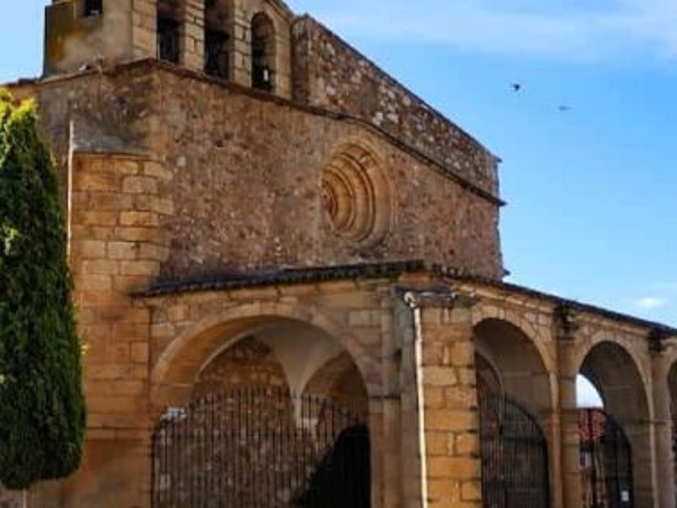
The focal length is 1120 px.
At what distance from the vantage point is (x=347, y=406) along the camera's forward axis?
1948 cm

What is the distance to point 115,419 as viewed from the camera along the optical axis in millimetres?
15869

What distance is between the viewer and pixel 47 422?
1292 centimetres

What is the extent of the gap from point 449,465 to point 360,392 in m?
6.23

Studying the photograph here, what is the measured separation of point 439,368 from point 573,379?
379cm

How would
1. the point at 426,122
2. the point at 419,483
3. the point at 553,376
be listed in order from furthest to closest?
the point at 426,122 > the point at 553,376 > the point at 419,483

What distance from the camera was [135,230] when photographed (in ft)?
54.6

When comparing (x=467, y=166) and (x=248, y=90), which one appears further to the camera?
(x=467, y=166)

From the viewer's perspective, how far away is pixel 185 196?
17.5 m

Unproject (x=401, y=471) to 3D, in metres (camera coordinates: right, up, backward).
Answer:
(0.77, -2.75, -14.42)

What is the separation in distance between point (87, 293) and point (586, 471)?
10084 mm

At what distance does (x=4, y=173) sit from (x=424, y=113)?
14408 mm

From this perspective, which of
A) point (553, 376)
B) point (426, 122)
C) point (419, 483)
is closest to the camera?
point (419, 483)

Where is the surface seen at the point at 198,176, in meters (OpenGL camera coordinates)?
(-2.25, 1.24, -17.77)

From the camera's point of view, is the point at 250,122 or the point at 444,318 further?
the point at 250,122

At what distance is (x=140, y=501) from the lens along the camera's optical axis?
15.7m

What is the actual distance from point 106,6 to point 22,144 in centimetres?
635

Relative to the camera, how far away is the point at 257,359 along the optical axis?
1886 centimetres

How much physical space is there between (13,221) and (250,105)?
261 inches

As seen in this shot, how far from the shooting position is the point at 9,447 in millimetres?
12651

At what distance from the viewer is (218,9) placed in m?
20.8

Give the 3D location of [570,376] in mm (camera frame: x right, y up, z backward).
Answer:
(3387, -1800, -17056)
